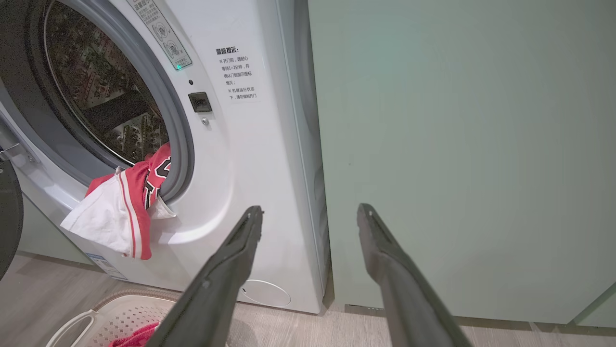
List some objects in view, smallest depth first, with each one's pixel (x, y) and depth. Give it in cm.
- light green cabinet: [482, 133], 21.2 cm
- red cloth: [141, 183], 37.4 cm
- beige plastic laundry basket: [121, 313], 46.5 cm
- white washing machine: [89, 89], 49.5 cm

